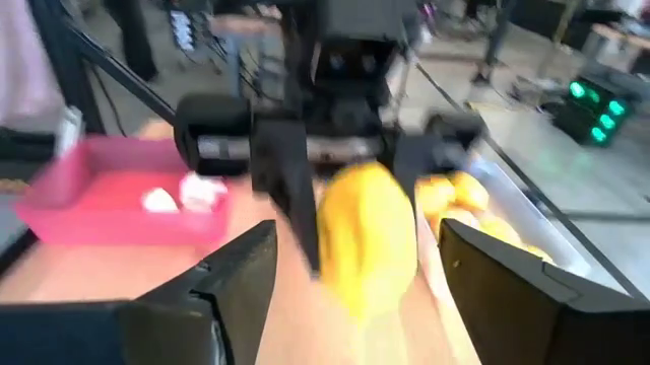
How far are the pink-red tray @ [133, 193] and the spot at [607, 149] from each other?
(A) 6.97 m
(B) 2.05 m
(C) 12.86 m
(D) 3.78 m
(D) 3.78 m

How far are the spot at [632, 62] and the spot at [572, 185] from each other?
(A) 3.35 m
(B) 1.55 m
(B) 1.55 m

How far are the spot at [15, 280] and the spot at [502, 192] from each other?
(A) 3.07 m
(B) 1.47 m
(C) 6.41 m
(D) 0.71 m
(D) 0.71 m

